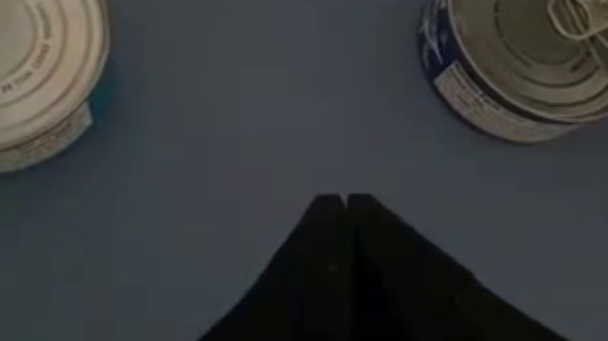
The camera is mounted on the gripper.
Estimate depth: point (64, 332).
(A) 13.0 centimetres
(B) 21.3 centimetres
B

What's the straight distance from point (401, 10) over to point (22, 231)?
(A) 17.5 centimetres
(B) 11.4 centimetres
A

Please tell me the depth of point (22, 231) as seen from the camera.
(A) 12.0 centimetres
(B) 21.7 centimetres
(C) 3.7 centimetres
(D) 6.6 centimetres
B

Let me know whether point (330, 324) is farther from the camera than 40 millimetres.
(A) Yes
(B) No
A

